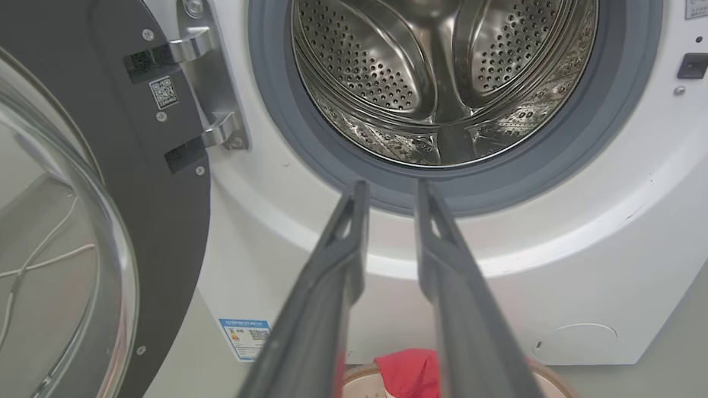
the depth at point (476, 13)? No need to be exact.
Roughly 63 cm.
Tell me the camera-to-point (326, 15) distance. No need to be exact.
Roughly 66 cm.
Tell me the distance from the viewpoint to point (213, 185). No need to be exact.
Roughly 40 cm.
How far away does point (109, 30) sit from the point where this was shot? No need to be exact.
Roughly 25 cm.
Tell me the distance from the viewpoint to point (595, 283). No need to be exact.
Roughly 42 cm.
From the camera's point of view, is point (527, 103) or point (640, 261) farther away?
Point (527, 103).
